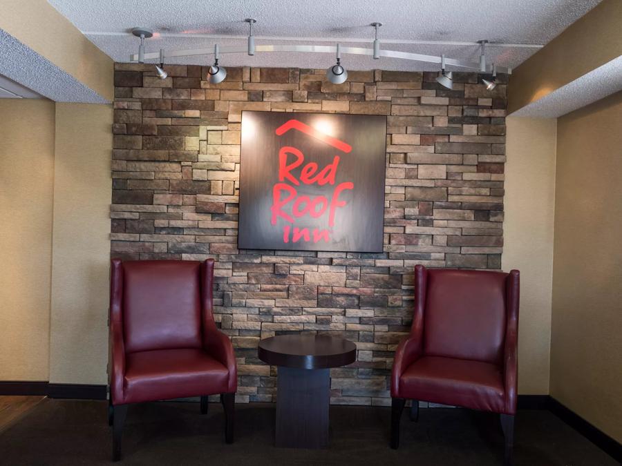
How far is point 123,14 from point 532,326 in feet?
11.2

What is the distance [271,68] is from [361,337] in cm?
206

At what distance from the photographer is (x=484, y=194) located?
3873 millimetres

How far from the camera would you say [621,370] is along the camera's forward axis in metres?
3.05

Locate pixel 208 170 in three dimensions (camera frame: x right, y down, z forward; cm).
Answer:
(-74, -45, 385)

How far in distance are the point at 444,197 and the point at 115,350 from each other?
2.43 metres

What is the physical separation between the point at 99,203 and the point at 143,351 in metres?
1.18

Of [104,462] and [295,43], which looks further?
[295,43]

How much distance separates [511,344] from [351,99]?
1989 millimetres

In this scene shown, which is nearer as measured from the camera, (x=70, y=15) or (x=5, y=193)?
(x=70, y=15)

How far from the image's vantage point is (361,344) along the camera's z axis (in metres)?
3.87

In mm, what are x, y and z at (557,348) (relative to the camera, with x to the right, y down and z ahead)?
(1754, 822, 3789)

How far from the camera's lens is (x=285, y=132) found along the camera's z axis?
12.5 ft

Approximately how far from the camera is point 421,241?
3.87m

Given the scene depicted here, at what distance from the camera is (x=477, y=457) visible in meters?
3.04

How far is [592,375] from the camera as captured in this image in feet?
10.9

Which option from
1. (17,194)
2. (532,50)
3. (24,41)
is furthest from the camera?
(17,194)

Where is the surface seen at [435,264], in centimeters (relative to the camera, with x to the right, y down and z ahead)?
(91, 23, 388)

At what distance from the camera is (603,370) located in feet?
10.6

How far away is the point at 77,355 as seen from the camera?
12.7 ft

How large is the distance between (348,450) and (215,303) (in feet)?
4.64

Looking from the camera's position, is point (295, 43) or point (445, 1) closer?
point (445, 1)

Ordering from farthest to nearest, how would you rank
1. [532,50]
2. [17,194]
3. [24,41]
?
1. [17,194]
2. [532,50]
3. [24,41]
